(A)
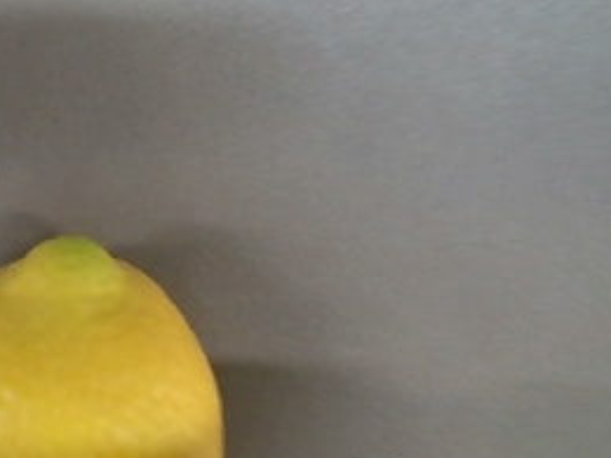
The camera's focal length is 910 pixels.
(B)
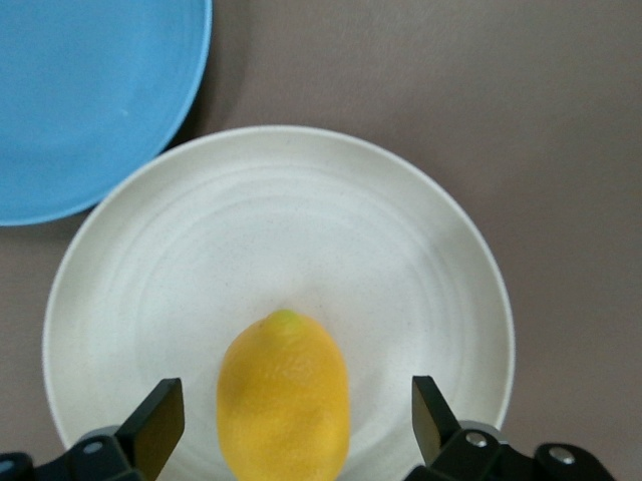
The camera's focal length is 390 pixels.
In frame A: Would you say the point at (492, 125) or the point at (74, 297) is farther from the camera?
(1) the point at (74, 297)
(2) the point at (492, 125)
(2) the point at (492, 125)

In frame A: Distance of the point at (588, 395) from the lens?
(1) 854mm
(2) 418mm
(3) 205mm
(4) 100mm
(3) 205mm

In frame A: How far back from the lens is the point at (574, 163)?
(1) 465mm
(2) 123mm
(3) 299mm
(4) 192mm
(4) 192mm

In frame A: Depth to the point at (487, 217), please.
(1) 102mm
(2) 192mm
(2) 192mm

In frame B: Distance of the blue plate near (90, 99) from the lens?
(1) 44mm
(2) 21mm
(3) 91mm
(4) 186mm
(4) 186mm

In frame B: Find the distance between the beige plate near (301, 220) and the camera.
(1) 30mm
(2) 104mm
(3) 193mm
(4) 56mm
(3) 193mm

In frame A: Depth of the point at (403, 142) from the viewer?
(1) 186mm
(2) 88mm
(1) 186mm

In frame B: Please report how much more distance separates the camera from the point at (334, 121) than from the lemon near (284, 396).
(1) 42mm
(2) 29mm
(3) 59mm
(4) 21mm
(1) 42mm

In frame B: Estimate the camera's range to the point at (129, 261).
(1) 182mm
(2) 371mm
(1) 182mm

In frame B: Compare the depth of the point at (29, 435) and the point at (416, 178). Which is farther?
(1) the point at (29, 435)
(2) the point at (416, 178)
(1) the point at (29, 435)

